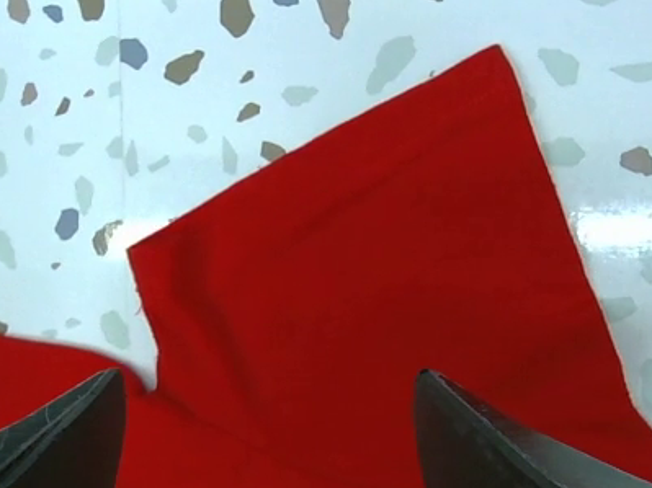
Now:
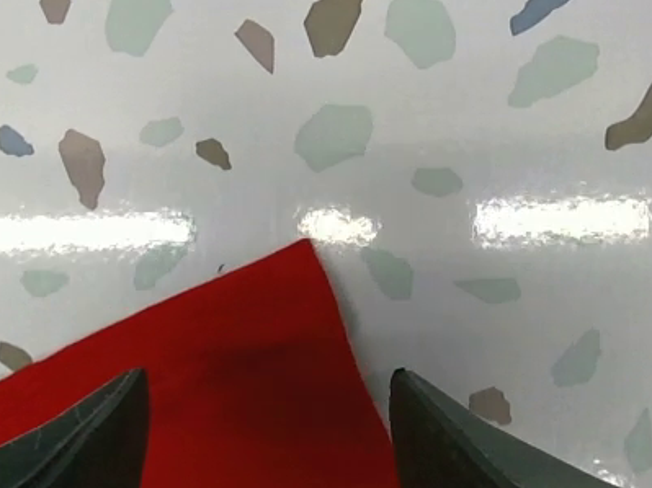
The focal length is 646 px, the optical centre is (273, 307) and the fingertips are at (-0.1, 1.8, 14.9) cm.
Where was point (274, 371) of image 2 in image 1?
[469, 146]
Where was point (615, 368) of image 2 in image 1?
out of view
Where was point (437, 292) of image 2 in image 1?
[596, 78]
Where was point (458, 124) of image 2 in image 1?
out of view
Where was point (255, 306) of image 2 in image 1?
[456, 97]
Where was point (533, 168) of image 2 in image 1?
out of view
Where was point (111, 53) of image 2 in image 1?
out of view
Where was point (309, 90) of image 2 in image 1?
out of view
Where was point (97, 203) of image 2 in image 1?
[342, 34]
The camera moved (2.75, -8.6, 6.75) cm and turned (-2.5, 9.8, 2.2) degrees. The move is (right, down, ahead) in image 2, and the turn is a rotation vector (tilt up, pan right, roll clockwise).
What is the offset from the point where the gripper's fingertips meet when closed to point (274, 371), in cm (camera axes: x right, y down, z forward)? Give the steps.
In image 1: (469, 146)
Lens distortion: small
With the camera's turn undone = (469, 146) rotated by (2.5, -9.8, -2.2) degrees = (348, 117)
Shift in y = 117 - 371 = -254 px
Pixels from centre = 117 - 307 = -190 px
Depth = (focal length × move down - pixels from centre × move ahead) / shift = (646 × (-8.6) - (-190) × 6.75) / (-254) = (-5555.6 - (-1282.5)) / (-254) = -4273.1 / (-254) = 16.8 cm
Right of the camera = (x - centre x) × depth / focal length = (274 - 273) × 16.8 / 646 = 0.0 cm
Down from the camera = (y - centre y) × depth / focal length = (371 - 307) × 16.8 / 646 = 1.7 cm
Offset = (right, down, depth) - fingertips = (0.0, 1.7, 16.8) - (-0.1, 1.8, 14.9) = (0.1, -0.1, 1.9) cm
Would the fingertips close on that exact spot? maybe
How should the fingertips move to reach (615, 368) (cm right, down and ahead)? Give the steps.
In image 1: out of view, so can't triangulate
Depth by eye ≈ 15.2 cm
Right of the camera = (x - centre x) × depth / focal length = (615 - 273) × 15.2 / 646 = 8.0 cm
Down from the camera = (y - centre y) × depth / focal length = (368 - 307) × 15.2 / 646 = 1.4 cm
Offset = (right, down, depth) - fingertips = (8.0, 1.4, 15.2) - (-0.1, 1.8, 14.9) = (8.1, -0.4, 0.3) cm
Would the fingertips close on that exact spot? no
